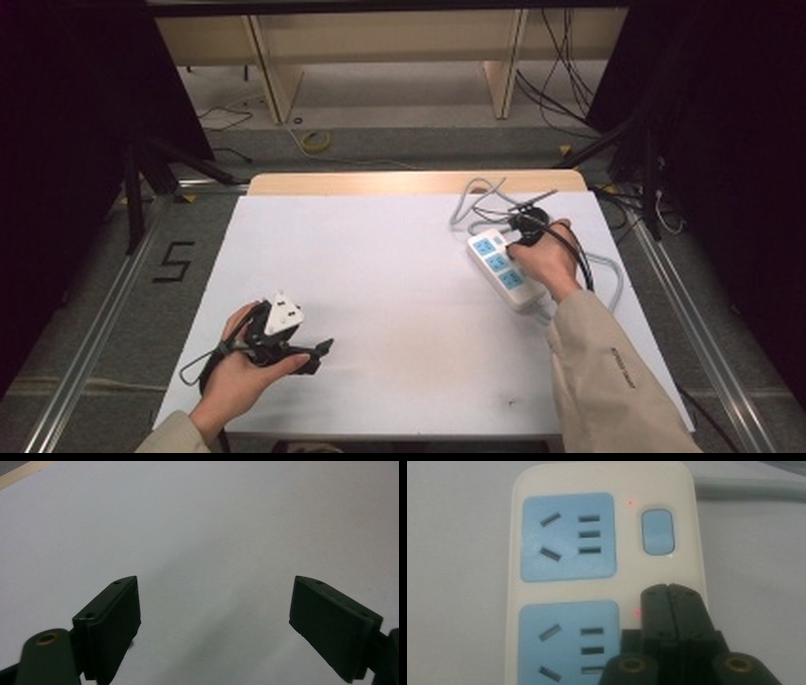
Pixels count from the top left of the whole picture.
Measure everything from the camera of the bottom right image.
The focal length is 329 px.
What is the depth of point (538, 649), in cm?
10.9
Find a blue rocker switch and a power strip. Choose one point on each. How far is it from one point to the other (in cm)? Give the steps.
Blue rocker switch: at (657, 531), depth ~ 12.1 cm
Power strip: at (568, 583), depth ~ 11.5 cm
Difference across the image ~ 3.7 cm
Depth difference = 12.1 - 11.5 = 0.6 cm
Distance = sqrt(difference across the image**2 + depth difference**2) = sqrt(3.7**2 + 0.6**2) = 3.7 cm
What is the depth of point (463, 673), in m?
0.136
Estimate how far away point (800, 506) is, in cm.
15.5
